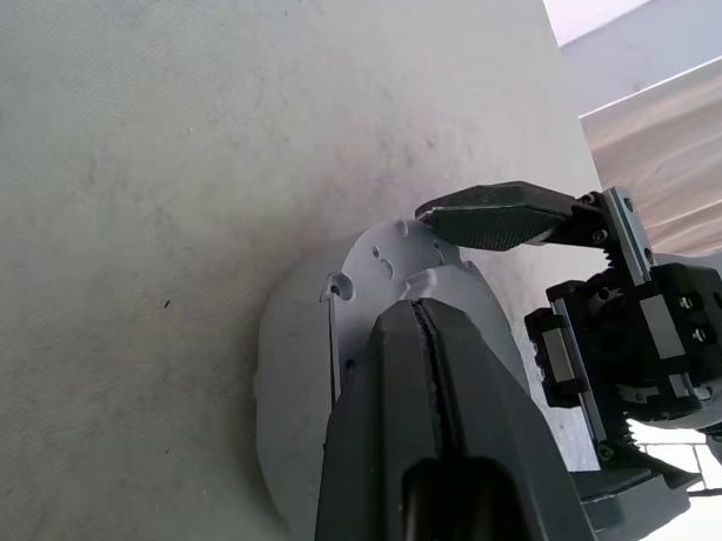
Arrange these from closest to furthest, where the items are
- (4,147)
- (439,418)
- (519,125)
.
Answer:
(439,418)
(4,147)
(519,125)

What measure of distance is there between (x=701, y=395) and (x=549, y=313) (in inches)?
2.13

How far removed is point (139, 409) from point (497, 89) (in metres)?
0.325

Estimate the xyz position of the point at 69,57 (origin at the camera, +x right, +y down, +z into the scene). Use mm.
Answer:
(-64, -47, 101)

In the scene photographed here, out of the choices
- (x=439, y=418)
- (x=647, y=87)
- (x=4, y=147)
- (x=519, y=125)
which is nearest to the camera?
(x=439, y=418)

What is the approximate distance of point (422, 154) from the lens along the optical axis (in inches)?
8.68

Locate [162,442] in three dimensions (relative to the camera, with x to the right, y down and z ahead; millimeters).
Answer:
(-41, 36, 96)

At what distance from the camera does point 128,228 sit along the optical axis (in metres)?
0.102

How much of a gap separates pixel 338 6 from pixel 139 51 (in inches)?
4.19

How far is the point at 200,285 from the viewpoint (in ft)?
0.366

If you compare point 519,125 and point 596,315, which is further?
point 519,125

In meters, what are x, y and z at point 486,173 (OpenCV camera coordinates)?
(0.074, -0.057, 0.275)

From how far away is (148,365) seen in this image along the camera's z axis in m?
0.098

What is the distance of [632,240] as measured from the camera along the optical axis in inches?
6.19

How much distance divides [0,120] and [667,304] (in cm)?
17.5

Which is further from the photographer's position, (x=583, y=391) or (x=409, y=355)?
(x=583, y=391)

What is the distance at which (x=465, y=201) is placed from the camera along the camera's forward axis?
0.480ft

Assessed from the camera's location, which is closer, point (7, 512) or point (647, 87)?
point (7, 512)

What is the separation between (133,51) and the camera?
0.113 m

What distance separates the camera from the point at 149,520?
0.090 metres

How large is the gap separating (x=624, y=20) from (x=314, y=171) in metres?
1.073

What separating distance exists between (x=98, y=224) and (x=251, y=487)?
0.222 feet

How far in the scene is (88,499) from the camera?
83 millimetres
